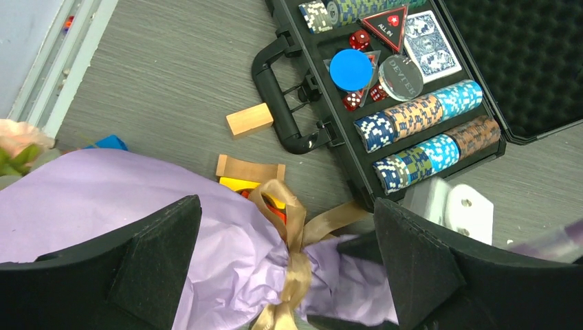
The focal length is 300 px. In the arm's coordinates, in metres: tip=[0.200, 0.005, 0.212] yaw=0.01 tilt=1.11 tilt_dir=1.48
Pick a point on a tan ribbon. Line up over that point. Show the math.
Tan ribbon: at (300, 235)
Going straight down, the gripper lands at: (257, 217)
Offset right in the picture ≈ 0.055 m
Offset up in the picture ≈ -0.017 m
Picture right, in the arm's axes = (cos(yaw), sin(yaw)) = (cos(0.01), sin(0.01)) = (1.000, 0.010)
Picture up, in the arm's axes = (-sin(yaw), cos(yaw)) = (-0.010, 1.000)
Move = offset right · picture right + offset up · picture up = 0.055 · (1.000, 0.010) + (-0.017) · (-0.010, 1.000) = (0.055, -0.016) m
Goal = tip + move = (0.200, 0.005) + (0.055, -0.016) = (0.255, -0.011) m
Distance to move = √(0.055² + (-0.016)²) = 0.057 m
Lined up before the move (within 0.02 m)? 0.057 ≥ 0.02, so no
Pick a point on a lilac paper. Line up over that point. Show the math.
Lilac paper: at (102, 187)
Going straight down, the gripper lands at: (257, 217)
Offset right in the picture ≈ -0.126 m
Offset up in the picture ≈ 0.019 m
Picture right, in the arm's axes = (cos(yaw), sin(yaw)) = (cos(0.01), sin(0.01)) = (1.000, 0.010)
Picture up, in the arm's axes = (-sin(yaw), cos(yaw)) = (-0.010, 1.000)
Move = offset right · picture right + offset up · picture up = -0.126 · (1.000, 0.010) + 0.019 · (-0.010, 1.000) = (-0.126, 0.018) m
Goal = tip + move = (0.200, 0.005) + (-0.126, 0.018) = (0.074, 0.023) m
Distance to move = √((-0.126)² + 0.018²) = 0.127 m
Lined up before the move (within 0.02 m)? 0.127 ≥ 0.02, so no
